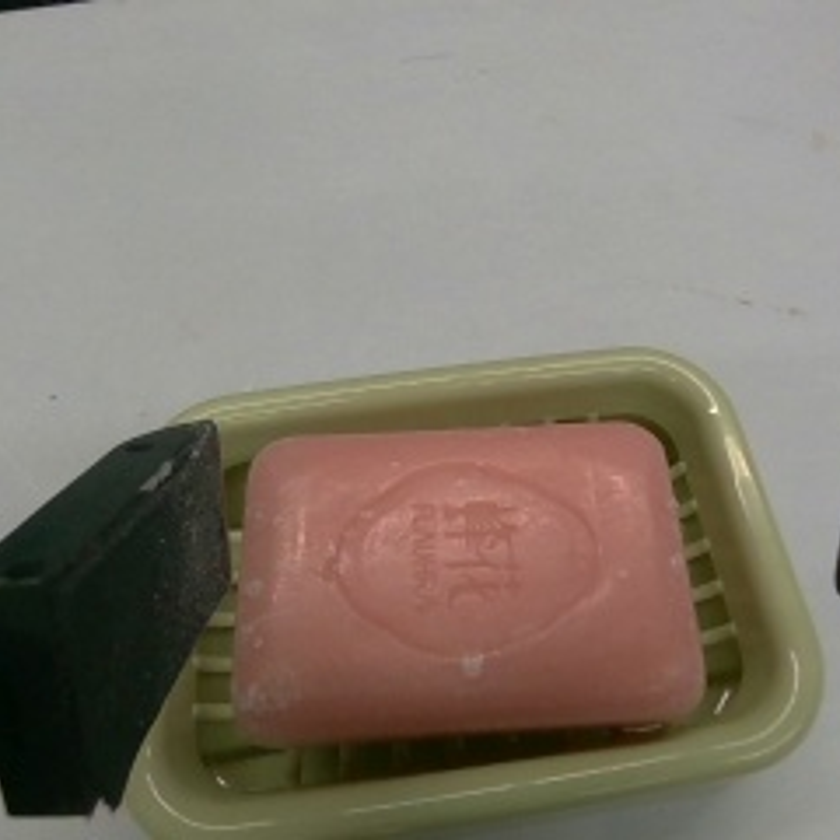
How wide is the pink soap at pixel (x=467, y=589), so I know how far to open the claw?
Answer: 4.9 centimeters
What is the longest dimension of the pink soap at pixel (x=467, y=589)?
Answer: 7.3 centimeters
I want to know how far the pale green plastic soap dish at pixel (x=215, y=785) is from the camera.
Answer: 12.5 centimeters
